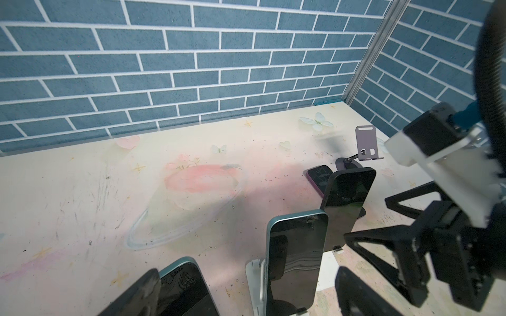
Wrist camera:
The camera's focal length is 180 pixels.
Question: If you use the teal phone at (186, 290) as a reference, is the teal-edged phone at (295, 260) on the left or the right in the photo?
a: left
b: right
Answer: b

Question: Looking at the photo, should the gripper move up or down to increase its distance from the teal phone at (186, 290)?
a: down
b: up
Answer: b

